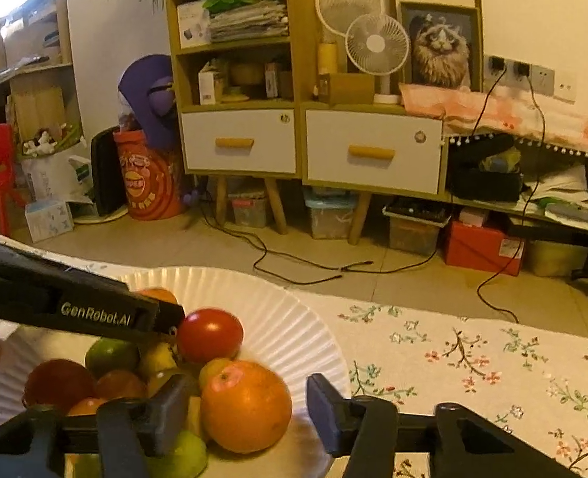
Tell me the depth offset from point [391, 394] to point [158, 226]. Round it. Answer: 111 cm
camera to point [51, 144] distance pls
Round it. Answer: 134 cm
Give the depth of point [349, 332] relative to the camera. Round it. Answer: 27 cm
Which sits further from the lens, point [105, 163] or point [367, 182]? Answer: Point [105, 163]
Distance of point [105, 163] relative to point [158, 226]? Round it. Answer: 32 cm
distance camera point [546, 446]
Round it. Answer: 16 cm
